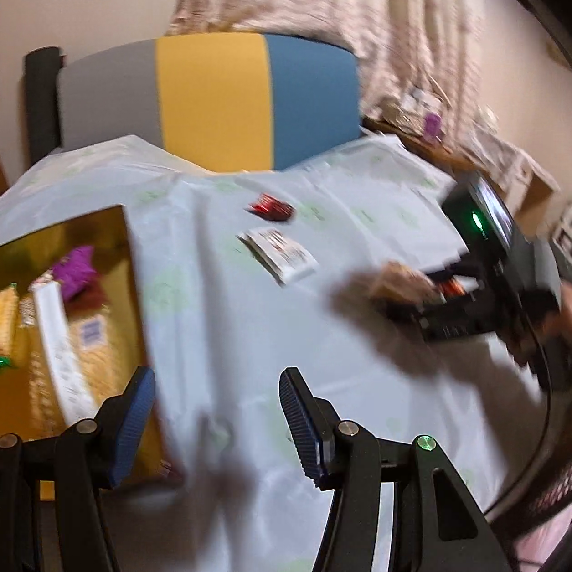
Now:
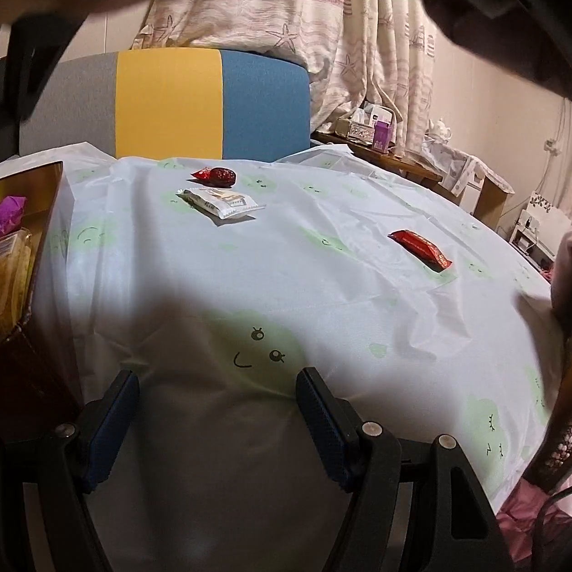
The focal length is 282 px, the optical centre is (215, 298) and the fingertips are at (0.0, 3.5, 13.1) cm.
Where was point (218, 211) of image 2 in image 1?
[279, 272]
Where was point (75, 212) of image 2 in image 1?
[143, 259]
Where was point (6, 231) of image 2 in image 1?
[82, 292]
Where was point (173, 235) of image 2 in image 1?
[242, 303]
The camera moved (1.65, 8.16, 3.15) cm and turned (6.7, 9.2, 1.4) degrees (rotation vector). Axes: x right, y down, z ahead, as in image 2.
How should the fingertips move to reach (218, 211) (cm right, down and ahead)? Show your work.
Same point in image 1: (279, 272)
Lens distortion: small
With the camera's turn undone = (279, 272) rotated by (-6.7, -9.2, -1.4) degrees = (232, 304)
Parallax in y = 304 - 211 = 93 px
Pixels from centre = 304 - 298 = 6 px
Depth = (focal length * move down - pixels from centre * move ahead) / parallax = (282 * 8.16 - 6 * 3.15) / 93 = (2301.12 - 18.9) / 93 = 2282.22 / 93 = 24.5 cm
Right of the camera: about 0.3 cm
Down from the camera: about -7.8 cm
From the fingertips = (right, down, depth) - fingertips = (0.3, -7.8, 24.5) - (0.0, 3.5, 13.1) = (0.3, -11.3, 11.4) cm
Between the fingers? no
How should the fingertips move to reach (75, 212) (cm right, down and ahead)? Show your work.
Same point in image 1: (143, 259)
Lens distortion: too large to triangulate
Depth: about 25.0 cm
Right of the camera: about -14.1 cm
Down from the camera: about -8.7 cm
From the fingertips = (right, down, depth) - fingertips = (-14.1, -8.7, 25.0) - (0.0, 3.5, 13.1) = (-14.1, -12.2, 11.9) cm
Between the fingers? no
